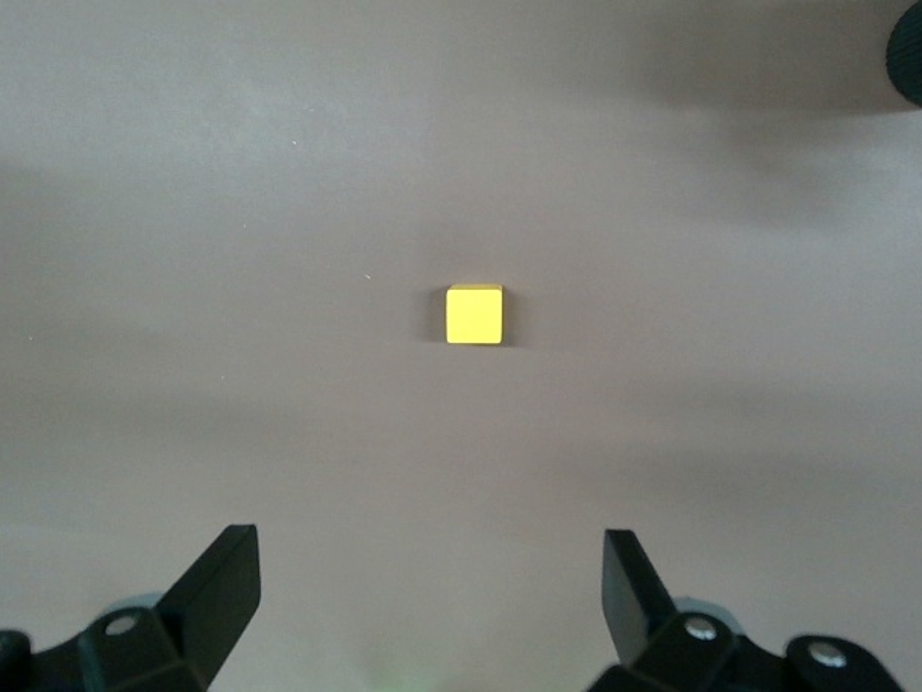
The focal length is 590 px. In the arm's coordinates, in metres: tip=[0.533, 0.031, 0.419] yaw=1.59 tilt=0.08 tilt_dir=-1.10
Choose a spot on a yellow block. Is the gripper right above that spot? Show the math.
Yellow block: at (475, 313)
Going straight down, the gripper lands at: (489, 333)
Error right in the picture ≈ -0.013 m
Error up in the picture ≈ 0.018 m
Picture right, in the arm's axes = (cos(yaw), sin(yaw)) = (cos(1.59), sin(1.59)) = (-0.019, 1.000)
Picture up, in the arm's axes = (-sin(yaw), cos(yaw)) = (-1.000, -0.019)
Move = error right × picture right + error up × picture up = -0.013 × (-0.019, 1.000) + 0.018 × (-1.000, -0.019) = (-0.018, -0.013) m
Goal = tip + move = (0.533, 0.031) + (-0.018, -0.013) = (0.515, 0.018) m
Distance to move = √((-0.018)² + (-0.013)²) = 0.022 m
Lined up (within 0.02 m)? 0.022 ≥ 0.02, so no
